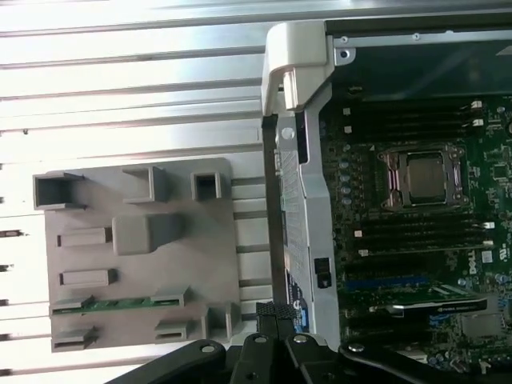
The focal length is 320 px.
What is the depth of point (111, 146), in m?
0.373
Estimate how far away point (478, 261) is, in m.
0.360
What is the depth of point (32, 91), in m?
0.375
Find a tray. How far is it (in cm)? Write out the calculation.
Location: (217, 256)
Edge pixels: (47, 262), (236, 246)
Span in pixels = √((236 - 47)² + (262 - 246)²) = 190 px
Actual span ≈ 21.7 cm
Distance = focal length · actual span / span in pixels = 320 · 21.7 / 190 = 36.5 cm
